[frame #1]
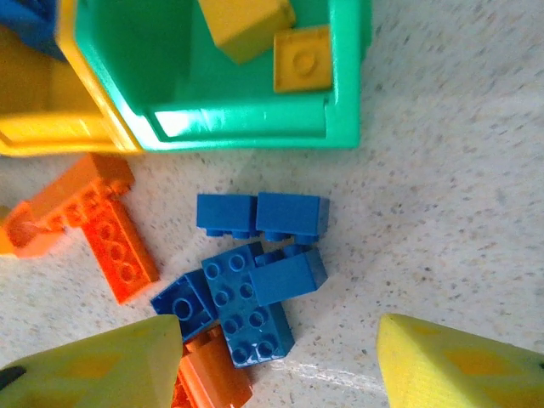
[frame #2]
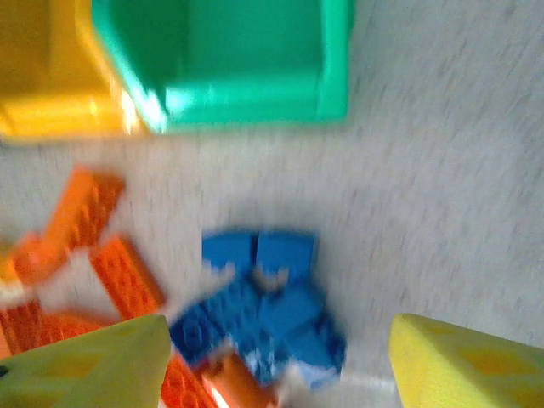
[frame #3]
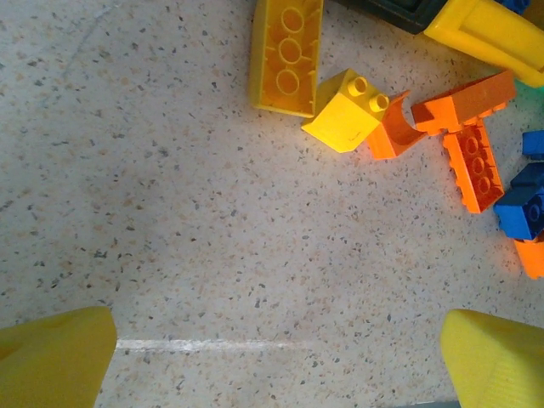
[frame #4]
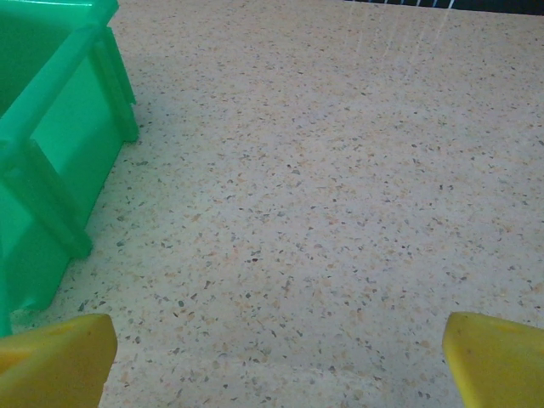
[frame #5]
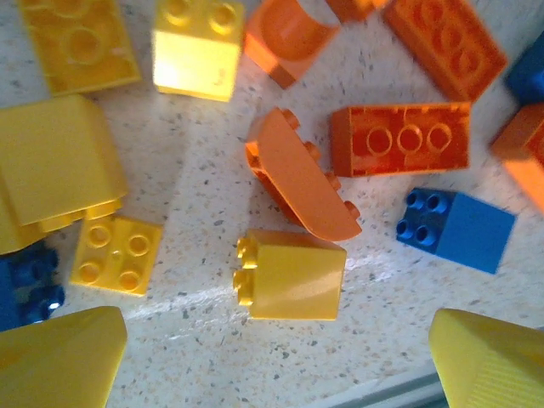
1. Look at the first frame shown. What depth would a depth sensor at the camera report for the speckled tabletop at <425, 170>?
6.8 in.
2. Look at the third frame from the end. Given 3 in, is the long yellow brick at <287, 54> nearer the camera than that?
No.
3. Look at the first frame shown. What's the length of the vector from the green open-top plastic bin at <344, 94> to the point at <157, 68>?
4.2 in.
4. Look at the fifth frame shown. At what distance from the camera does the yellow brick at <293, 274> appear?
5.4 in.
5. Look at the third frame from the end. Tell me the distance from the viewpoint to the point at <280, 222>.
7.6 in.
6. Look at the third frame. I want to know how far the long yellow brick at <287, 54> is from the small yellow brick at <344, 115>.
1.7 in.
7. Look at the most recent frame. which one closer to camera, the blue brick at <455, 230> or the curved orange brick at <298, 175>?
The curved orange brick.
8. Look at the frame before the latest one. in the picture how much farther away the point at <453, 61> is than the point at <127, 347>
6.4 in.
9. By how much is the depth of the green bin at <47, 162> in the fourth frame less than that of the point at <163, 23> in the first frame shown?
1.9 in.
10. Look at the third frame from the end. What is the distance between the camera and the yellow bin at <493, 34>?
7.9 in.
